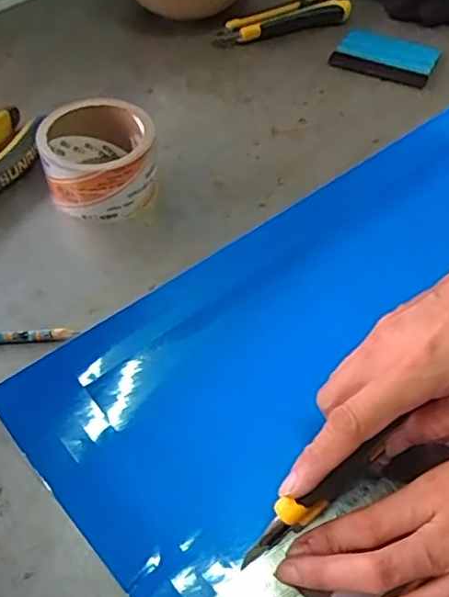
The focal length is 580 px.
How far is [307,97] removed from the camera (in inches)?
22.68

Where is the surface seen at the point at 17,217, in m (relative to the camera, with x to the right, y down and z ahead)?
(-0.168, -0.065, 0.475)

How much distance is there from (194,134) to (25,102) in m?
0.166

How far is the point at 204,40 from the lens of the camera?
0.644 metres

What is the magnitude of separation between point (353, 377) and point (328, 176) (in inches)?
9.72

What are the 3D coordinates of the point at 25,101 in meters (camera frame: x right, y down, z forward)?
(-0.188, -0.185, 0.563)

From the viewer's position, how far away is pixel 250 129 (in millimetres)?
545

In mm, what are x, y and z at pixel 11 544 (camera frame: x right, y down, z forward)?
(-118, 136, 310)

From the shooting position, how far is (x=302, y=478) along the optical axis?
0.292 m

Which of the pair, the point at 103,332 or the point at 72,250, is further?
the point at 72,250

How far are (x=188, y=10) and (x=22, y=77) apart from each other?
0.600 feet

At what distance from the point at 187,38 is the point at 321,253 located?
1.126 ft

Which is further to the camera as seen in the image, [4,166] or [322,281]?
[4,166]

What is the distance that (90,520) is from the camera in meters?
0.317

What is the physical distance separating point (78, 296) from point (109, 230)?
0.218ft

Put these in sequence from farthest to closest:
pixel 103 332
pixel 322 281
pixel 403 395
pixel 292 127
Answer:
pixel 292 127
pixel 322 281
pixel 103 332
pixel 403 395

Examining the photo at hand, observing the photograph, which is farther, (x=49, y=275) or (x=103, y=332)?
(x=49, y=275)

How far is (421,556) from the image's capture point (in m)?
0.269

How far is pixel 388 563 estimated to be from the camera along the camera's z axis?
267 millimetres

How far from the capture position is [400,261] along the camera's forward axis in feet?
1.459

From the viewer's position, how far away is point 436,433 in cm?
30.4

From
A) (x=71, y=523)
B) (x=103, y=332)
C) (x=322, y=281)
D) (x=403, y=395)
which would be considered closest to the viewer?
(x=403, y=395)

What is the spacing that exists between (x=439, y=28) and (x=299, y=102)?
0.201 metres
